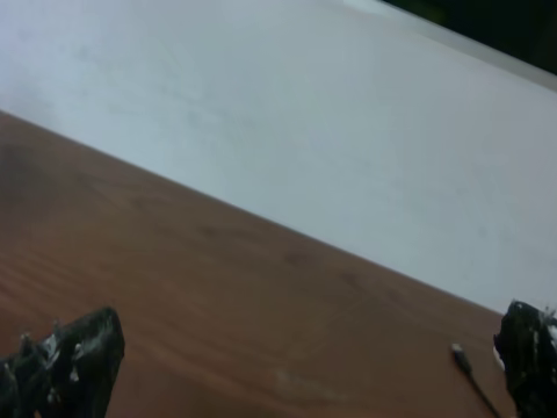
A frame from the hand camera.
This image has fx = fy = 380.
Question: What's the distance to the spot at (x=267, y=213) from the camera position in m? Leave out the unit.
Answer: 0.654

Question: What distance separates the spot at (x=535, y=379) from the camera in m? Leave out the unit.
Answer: 0.079

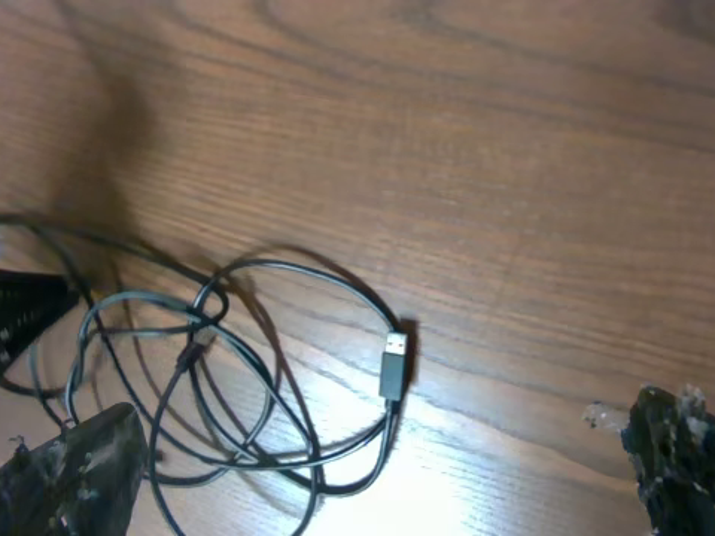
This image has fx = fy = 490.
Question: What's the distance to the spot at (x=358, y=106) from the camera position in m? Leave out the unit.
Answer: 0.294

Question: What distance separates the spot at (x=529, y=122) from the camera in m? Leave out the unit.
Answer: 0.261

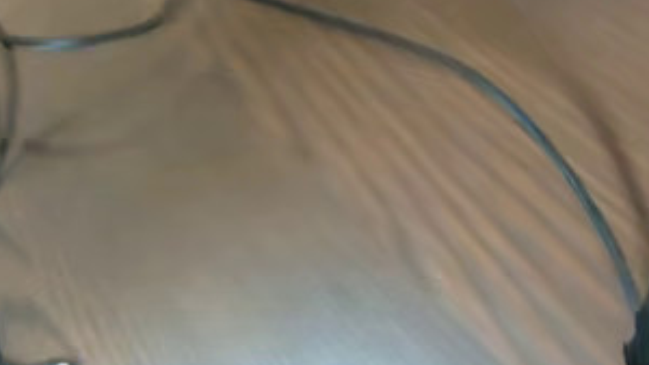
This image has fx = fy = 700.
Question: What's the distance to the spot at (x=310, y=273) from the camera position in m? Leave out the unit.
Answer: 0.384

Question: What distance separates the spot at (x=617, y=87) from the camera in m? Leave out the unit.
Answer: 0.339

